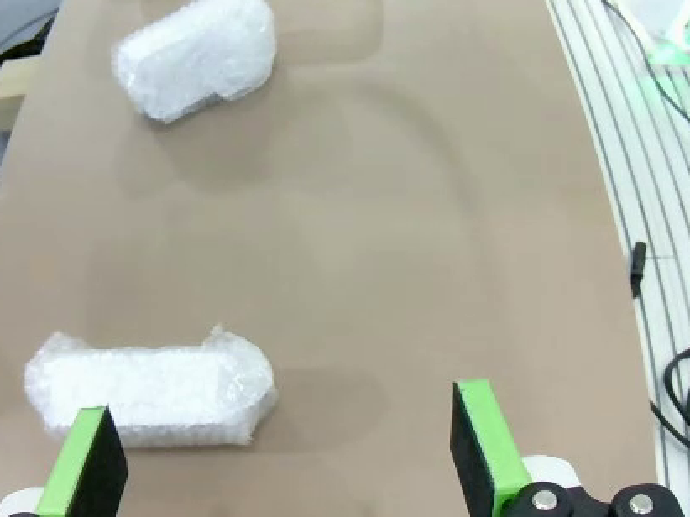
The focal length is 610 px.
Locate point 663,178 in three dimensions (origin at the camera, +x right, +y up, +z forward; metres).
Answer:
(0.399, 0.095, 0.686)

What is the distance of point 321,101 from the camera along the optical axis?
1.900ft

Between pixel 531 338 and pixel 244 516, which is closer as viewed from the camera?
pixel 244 516

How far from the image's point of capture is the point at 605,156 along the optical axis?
701 millimetres

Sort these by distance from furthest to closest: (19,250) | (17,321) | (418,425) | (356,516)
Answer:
1. (19,250)
2. (17,321)
3. (418,425)
4. (356,516)

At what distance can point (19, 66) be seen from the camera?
156.7 cm

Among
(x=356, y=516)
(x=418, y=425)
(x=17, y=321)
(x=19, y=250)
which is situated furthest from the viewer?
(x=19, y=250)

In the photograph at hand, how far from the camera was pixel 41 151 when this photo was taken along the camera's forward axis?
0.566m

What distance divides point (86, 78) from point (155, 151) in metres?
0.151

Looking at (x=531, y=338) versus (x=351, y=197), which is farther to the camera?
(x=351, y=197)

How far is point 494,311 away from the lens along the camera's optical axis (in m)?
0.476

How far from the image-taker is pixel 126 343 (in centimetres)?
47.1

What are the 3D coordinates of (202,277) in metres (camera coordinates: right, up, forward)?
(-0.118, -0.016, 0.496)

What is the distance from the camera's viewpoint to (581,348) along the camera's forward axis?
0.459m

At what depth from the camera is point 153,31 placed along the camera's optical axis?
52.4cm

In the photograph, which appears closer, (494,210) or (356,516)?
(356,516)

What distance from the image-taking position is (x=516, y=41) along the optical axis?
613 mm

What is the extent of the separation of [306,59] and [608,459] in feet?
1.536

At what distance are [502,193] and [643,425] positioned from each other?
23.1 cm

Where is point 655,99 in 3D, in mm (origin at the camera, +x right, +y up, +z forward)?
(430, 210, 745)

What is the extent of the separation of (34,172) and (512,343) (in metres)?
0.476

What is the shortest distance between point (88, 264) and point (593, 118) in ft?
2.032

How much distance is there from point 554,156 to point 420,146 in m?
0.127
